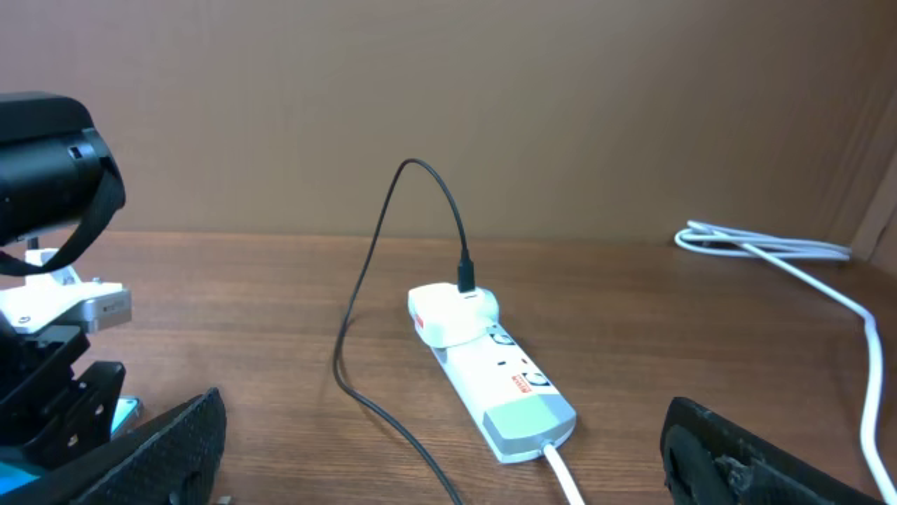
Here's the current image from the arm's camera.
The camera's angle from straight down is 65 deg.
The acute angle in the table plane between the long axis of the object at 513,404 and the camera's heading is 27 deg.
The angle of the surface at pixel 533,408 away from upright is 86 deg.
